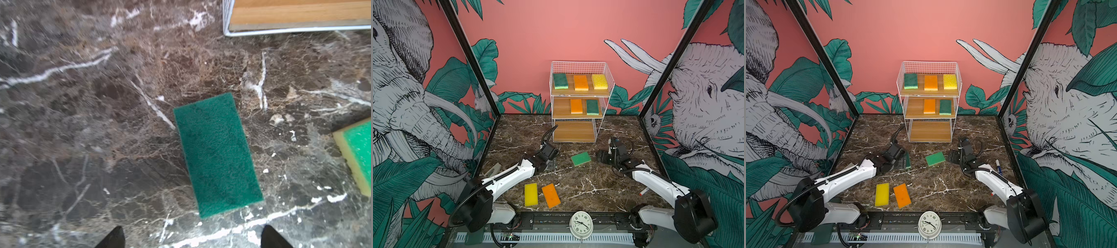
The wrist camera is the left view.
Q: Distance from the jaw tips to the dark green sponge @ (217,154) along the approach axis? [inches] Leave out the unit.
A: 3.6
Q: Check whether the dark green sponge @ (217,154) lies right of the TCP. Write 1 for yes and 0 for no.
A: 1
